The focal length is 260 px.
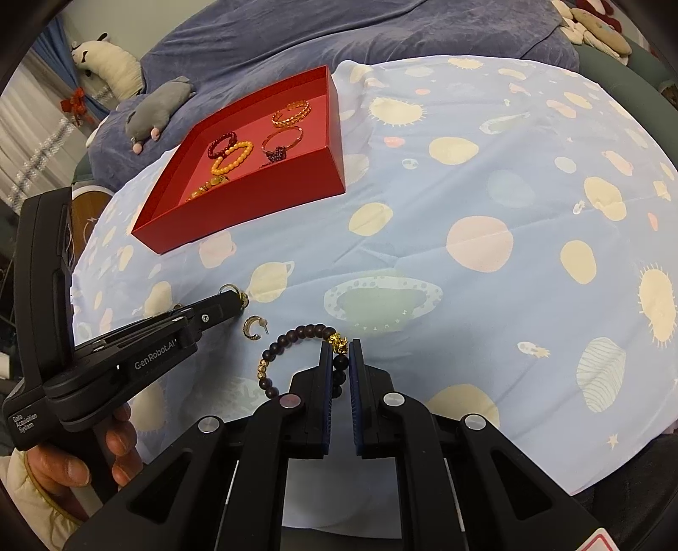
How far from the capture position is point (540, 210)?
5.86 inches

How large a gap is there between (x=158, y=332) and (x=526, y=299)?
0.198 metres

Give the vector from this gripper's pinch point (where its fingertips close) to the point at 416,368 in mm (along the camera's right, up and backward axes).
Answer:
(41, -9, -7)

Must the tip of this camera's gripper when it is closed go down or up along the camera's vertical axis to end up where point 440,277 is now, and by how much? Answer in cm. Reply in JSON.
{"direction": "up", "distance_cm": 4.1}

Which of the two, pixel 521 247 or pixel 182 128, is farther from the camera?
pixel 182 128

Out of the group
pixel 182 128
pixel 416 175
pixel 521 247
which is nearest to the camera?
pixel 521 247

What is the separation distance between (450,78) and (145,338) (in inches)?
17.14

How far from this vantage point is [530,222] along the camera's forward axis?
0.487 feet

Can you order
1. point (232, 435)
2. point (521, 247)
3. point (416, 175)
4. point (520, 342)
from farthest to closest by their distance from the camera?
point (416, 175) > point (521, 247) > point (520, 342) > point (232, 435)

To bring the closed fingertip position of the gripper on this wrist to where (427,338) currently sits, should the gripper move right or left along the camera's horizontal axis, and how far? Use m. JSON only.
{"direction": "right", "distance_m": 0.048}

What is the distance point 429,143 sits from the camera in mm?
209

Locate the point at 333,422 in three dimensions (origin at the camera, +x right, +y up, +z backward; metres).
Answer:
(-0.004, -0.079, -0.136)

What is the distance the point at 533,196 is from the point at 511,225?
0.133ft

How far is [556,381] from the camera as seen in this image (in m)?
0.104

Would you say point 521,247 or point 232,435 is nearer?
point 232,435

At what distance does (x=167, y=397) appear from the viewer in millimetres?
177

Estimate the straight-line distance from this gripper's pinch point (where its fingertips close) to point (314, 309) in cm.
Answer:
5.0

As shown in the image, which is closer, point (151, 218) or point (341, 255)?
point (341, 255)

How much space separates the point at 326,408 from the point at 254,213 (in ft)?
0.636

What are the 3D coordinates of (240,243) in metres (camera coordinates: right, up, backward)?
(-0.090, 0.037, -0.221)

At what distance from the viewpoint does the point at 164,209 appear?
0.276m

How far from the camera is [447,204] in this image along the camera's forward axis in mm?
175

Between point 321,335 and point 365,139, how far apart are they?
0.190 meters

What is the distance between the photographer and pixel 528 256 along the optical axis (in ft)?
0.459

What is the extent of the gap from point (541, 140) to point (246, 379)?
336 millimetres

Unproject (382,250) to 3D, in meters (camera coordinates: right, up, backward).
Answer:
(0.028, 0.023, -0.175)

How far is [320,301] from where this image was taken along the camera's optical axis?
0.565 feet
